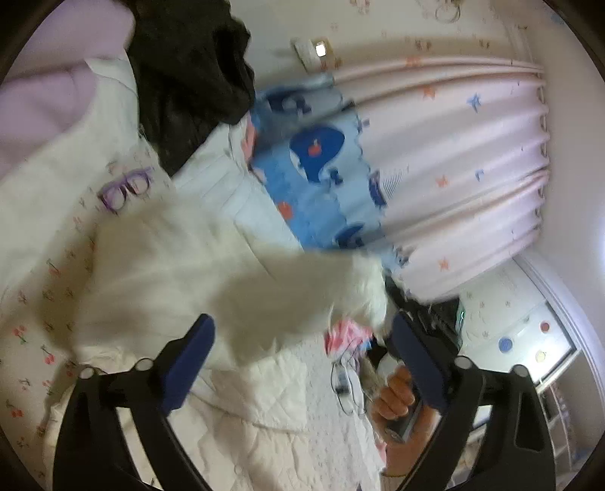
The whale blanket at 313,178 and the dark jacket at 189,83 are 69.5 centimeters apart.
The segment joining the curtain at 472,169 and the spot at pixel 179,190 has a length of 137.8 centimeters.
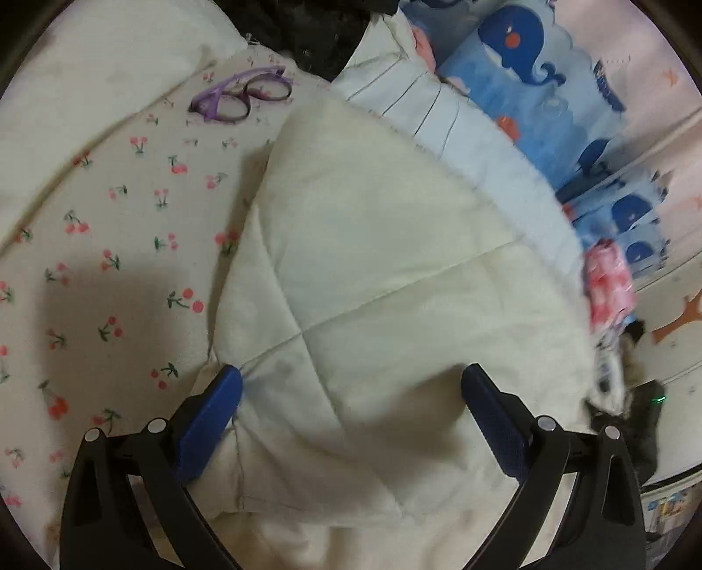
The spot at pixel 278,346 and the spot at pixel 235,482 are 6.0 centimeters apart.
The segment joining the spot at pixel 544,192 and the spot at pixel 290,274 has a length of 75.6 centimeters.
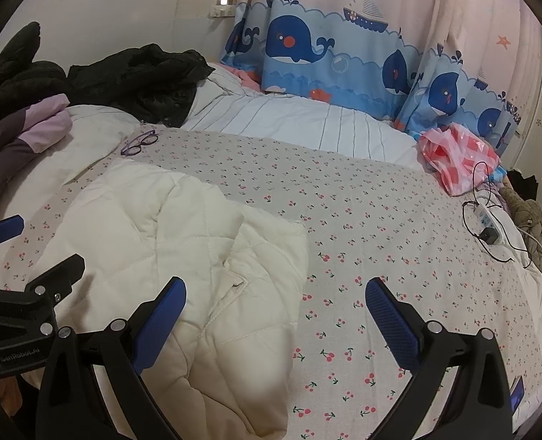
The pink-and-red checked bag at 458,156 and the spot at pixel 332,275 are 69.8 centimeters apart.
The segment joining the cherry-print bed at 383,235 and the spot at pixel 235,307 has a length of 32.5 centimeters.
